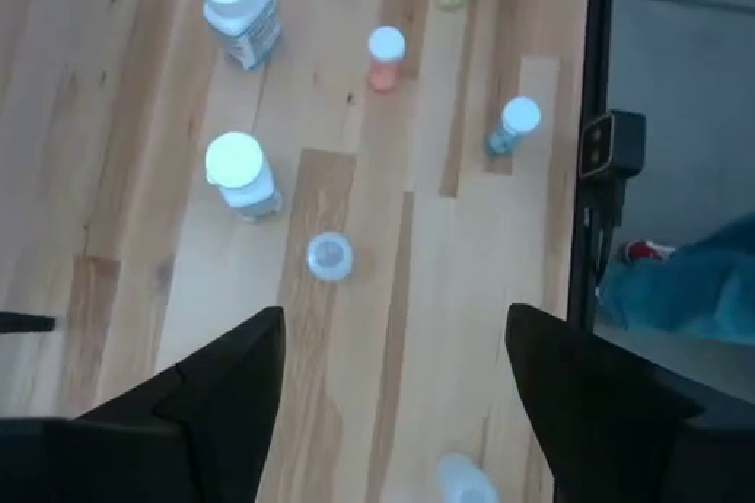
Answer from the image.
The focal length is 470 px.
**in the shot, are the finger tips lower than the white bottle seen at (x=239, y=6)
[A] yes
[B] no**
[A] yes

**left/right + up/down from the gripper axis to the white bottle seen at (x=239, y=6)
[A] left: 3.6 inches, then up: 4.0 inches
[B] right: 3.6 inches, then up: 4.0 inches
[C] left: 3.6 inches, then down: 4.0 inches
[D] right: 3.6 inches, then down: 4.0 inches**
[A] left: 3.6 inches, then up: 4.0 inches

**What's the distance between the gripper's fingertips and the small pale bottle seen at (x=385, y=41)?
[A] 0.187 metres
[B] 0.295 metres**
[B] 0.295 metres

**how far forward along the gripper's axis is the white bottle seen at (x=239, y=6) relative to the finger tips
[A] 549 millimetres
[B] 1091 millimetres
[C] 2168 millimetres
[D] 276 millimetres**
[D] 276 millimetres

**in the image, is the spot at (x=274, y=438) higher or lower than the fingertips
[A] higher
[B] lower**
[B] lower

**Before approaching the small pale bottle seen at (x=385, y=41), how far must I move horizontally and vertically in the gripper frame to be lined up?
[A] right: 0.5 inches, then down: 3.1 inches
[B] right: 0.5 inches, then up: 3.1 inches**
[B] right: 0.5 inches, then up: 3.1 inches

